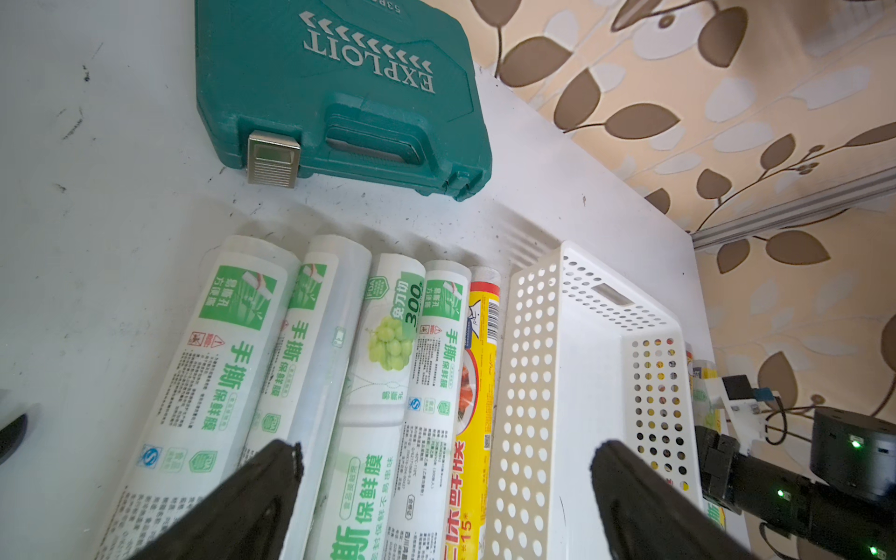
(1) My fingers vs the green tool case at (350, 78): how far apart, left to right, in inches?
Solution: 3.1 in to the left
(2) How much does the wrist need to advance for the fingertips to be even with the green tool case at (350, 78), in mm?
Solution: 231 mm
